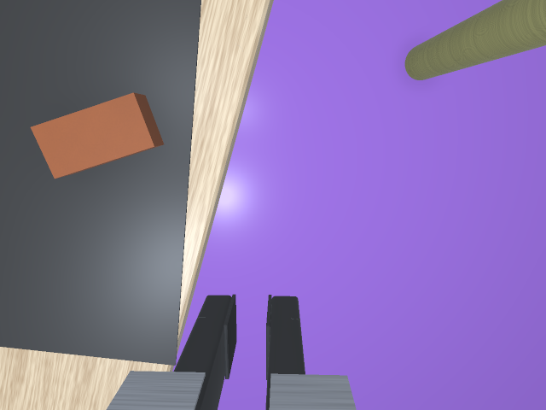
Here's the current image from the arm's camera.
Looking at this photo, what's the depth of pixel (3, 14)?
18.9 cm.
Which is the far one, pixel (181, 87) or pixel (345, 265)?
That would be pixel (345, 265).
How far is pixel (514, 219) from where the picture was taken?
It's about 100.9 cm away.
